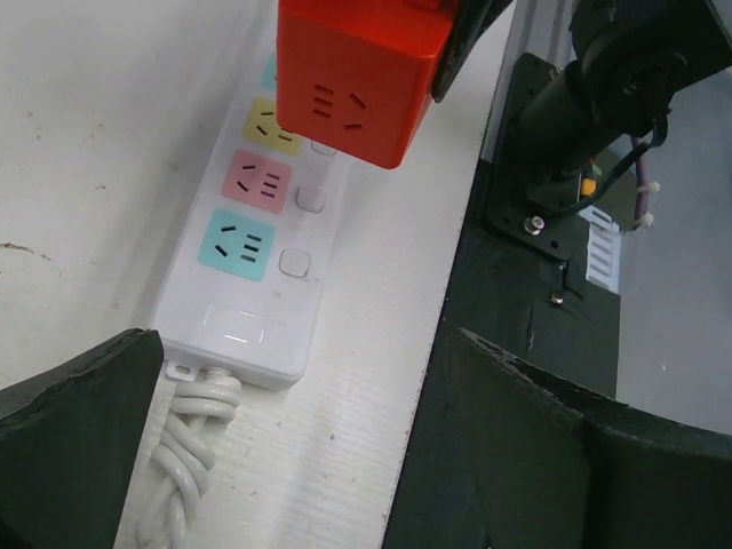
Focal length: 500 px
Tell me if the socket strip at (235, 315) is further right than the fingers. no
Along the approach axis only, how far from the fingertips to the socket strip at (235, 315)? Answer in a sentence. Counting only the direction the gripper points, the socket strip at (235, 315) is ahead of the jaw tips by 2.3 in.
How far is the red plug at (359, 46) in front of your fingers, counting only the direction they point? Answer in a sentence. The remaining forward travel before the fingers are even with the red plug at (359, 46) is 3.6 in.
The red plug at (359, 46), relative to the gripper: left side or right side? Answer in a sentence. To line up with the red plug at (359, 46), the gripper must shift right.
